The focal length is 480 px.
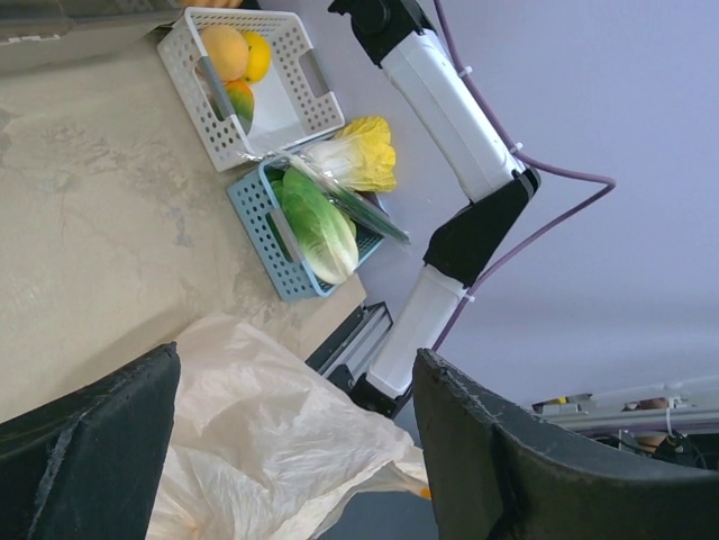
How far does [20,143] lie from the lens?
0.465m

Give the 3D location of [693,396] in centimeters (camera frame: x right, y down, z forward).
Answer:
(54.4, 20.6, 82.2)

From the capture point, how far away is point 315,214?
0.661 metres

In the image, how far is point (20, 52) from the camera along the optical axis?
42.4cm

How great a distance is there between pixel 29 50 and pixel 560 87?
67.3 centimetres

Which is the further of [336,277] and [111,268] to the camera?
[336,277]

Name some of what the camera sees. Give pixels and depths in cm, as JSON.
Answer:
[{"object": "bag", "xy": [265, 439], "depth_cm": 38.8}, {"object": "blue basket", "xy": [271, 242], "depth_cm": 69.7}, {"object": "green cabbage", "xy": [316, 225], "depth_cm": 66.1}]

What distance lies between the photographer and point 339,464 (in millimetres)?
391

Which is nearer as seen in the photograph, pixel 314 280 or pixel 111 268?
pixel 111 268

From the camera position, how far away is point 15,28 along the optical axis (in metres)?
0.372

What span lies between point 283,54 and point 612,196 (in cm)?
59.8

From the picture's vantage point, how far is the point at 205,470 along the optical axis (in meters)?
0.337

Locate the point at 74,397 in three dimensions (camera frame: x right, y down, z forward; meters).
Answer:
(-0.058, 0.026, 0.093)

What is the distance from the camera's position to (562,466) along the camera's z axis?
65mm

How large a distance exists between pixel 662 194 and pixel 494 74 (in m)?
0.299

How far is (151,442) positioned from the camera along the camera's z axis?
4.56 inches

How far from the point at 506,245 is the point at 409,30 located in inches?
18.03

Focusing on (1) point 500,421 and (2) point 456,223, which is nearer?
(1) point 500,421
